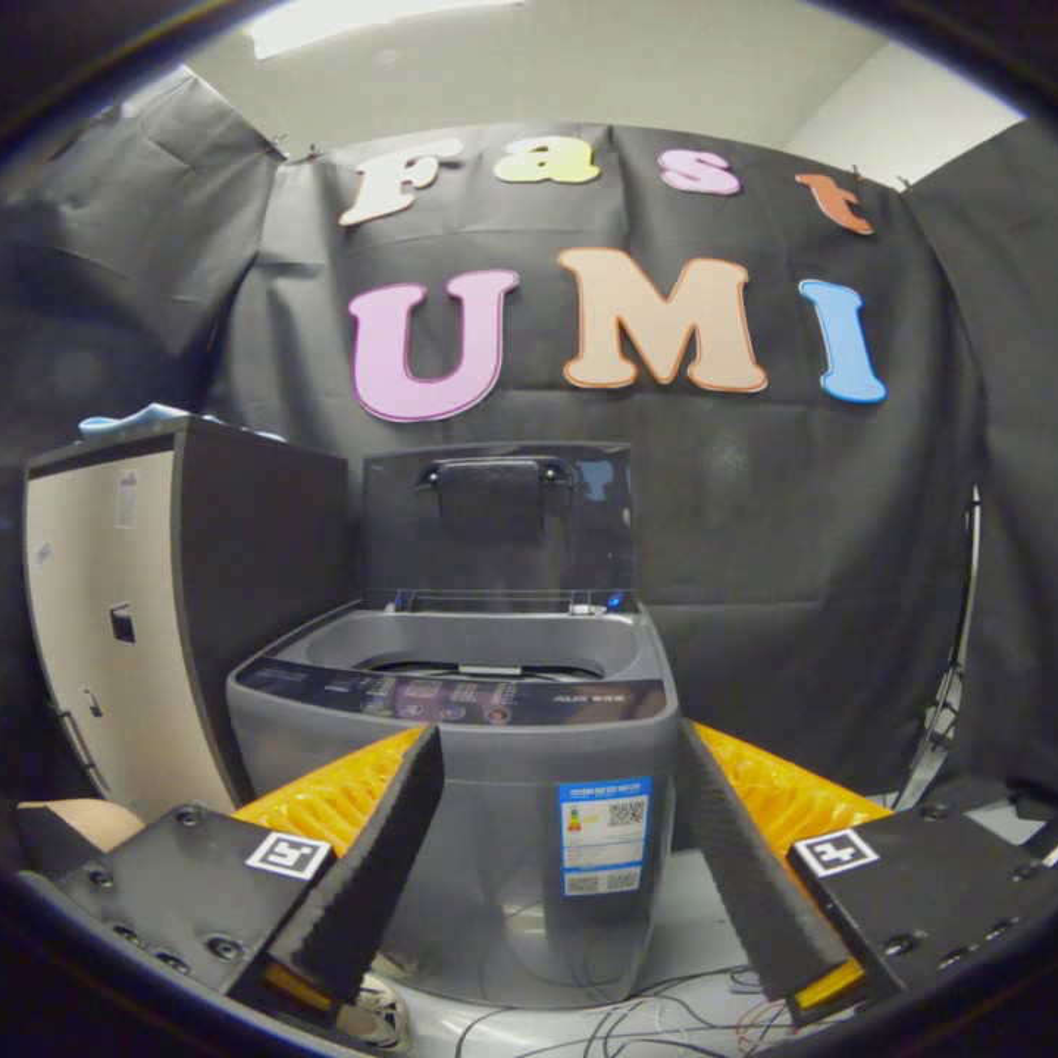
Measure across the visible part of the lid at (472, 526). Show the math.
Physical size ≈ 35.4 cm
Edges: (363, 526), (631, 526)
Apparent size = 631 − 363 = 268 px
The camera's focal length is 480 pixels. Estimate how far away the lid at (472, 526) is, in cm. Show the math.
Distance = focal length × physical size ÷ apparent size = 480 × 35.4 ÷ 268 = 63.4 cm
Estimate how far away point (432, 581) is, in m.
0.606
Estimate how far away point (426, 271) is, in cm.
69.0
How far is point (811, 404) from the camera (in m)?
0.729
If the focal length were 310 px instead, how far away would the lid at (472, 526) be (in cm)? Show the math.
Distance = focal length × physical size ÷ apparent size = 310 × 35.4 ÷ 268 = 40.9 cm
